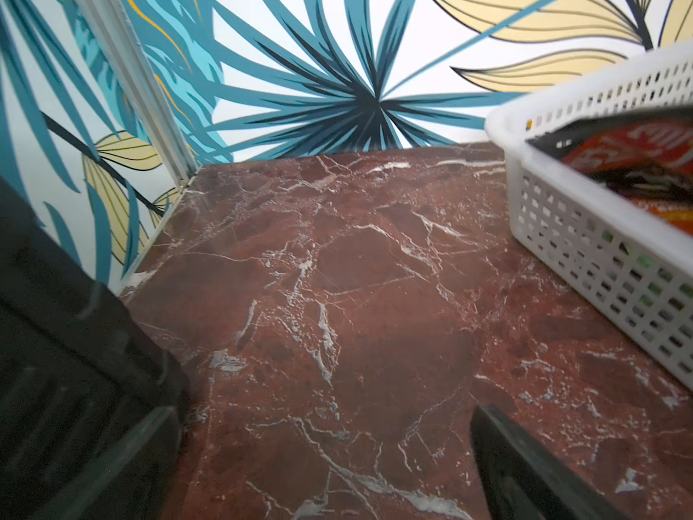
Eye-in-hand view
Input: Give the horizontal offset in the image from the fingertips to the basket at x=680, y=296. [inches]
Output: right by 7.4 inches
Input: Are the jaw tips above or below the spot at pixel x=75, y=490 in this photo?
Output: above
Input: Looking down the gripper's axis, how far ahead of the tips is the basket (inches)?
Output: 2.7 inches
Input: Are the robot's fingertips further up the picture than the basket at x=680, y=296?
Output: no
